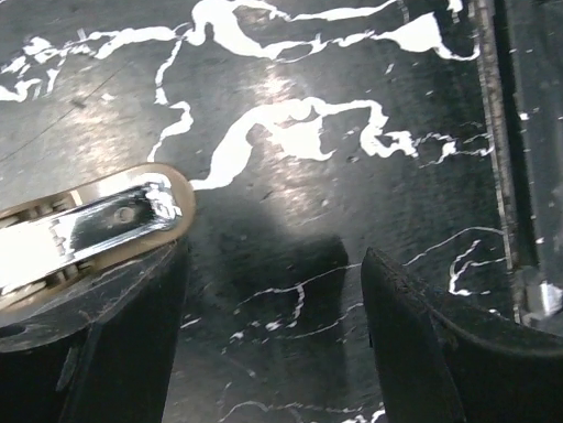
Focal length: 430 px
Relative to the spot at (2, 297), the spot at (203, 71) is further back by 2.7 cm.
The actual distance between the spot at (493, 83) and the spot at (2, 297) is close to 19.0 cm.
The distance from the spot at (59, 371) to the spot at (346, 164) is 12.1 cm.
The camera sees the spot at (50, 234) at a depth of 12.7 cm.
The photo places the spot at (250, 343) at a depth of 16.0 cm.
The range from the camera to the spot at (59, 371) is 6.5 cm.
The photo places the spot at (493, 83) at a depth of 17.4 cm.
